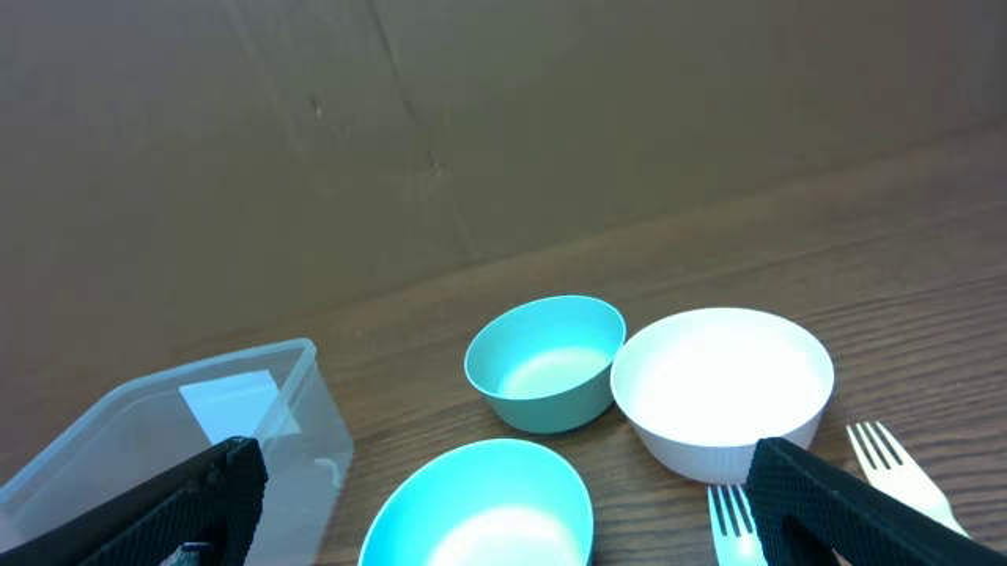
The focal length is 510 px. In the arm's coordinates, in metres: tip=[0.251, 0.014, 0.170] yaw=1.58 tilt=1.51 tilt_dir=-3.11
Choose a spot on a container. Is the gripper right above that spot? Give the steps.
Container: pixel (249, 392)
Going straight down, the gripper lands: below the image
Gap right in the image ≈ -0.241 m
Gap up in the image ≈ 0.236 m
Image right, in the arm's axes = (cos(yaw), sin(yaw)) = (cos(1.58), sin(1.58)) = (-0.009, 1.000)
Image up, in the arm's axes = (-sin(yaw), cos(yaw)) = (-1.000, -0.009)
Move = gap right * image right + gap up * image up = -0.241 * (-0.009, 1.000) + 0.236 * (-1.000, -0.009) = (-0.234, -0.243) m
New position = tip + move = (0.251, 0.014) + (-0.234, -0.243) = (0.017, -0.229) m
Length of the move = sqrt((-0.234)^2 + (-0.243)^2) = 0.337 m
Lined up (within 0.02 m)? 0.337 >= 0.02, so no
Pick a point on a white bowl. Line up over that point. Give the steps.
White bowl: pixel (721, 371)
Going straight down, the gripper lands: below the image
Gap right in the image ≈ 0.098 m
Gap up in the image ≈ 0.199 m
Image right, in the arm's axes = (cos(yaw), sin(yaw)) = (cos(1.58), sin(1.58)) = (-0.009, 1.000)
Image up, in the arm's axes = (-sin(yaw), cos(yaw)) = (-1.000, -0.009)
Move = gap right * image right + gap up * image up = 0.098 * (-0.009, 1.000) + 0.199 * (-1.000, -0.009) = (-0.200, 0.096) m
New position = tip + move = (0.251, 0.014) + (-0.200, 0.096) = (0.051, 0.110) m
Length of the move = sqrt((-0.200)^2 + 0.096^2) = 0.222 m
Lined up already (within 0.02 m)? 0.222 >= 0.02, so no
